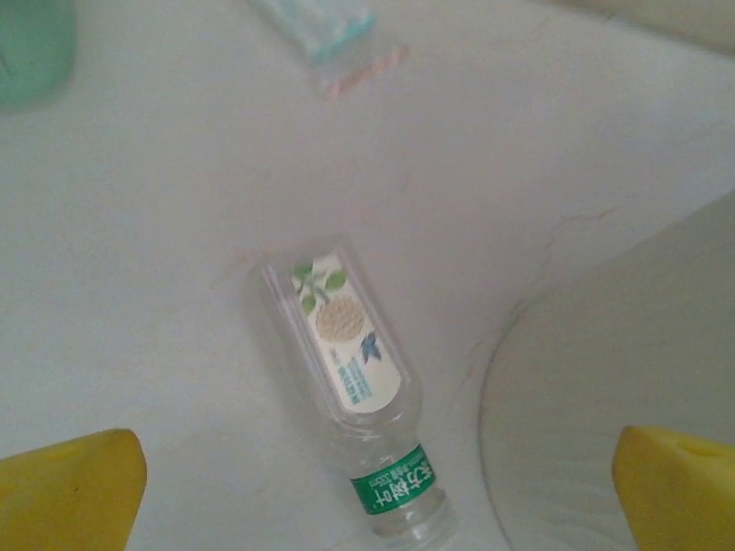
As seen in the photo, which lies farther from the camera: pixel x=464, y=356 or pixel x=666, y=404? pixel x=464, y=356
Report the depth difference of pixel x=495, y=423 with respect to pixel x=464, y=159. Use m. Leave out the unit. -0.070
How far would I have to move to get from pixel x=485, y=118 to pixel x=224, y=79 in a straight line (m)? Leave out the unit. 0.199
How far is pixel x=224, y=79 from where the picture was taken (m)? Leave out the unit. 0.314
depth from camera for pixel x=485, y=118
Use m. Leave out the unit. 0.372
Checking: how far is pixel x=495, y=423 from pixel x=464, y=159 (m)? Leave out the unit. 0.190
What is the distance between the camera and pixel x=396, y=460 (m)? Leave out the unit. 0.229
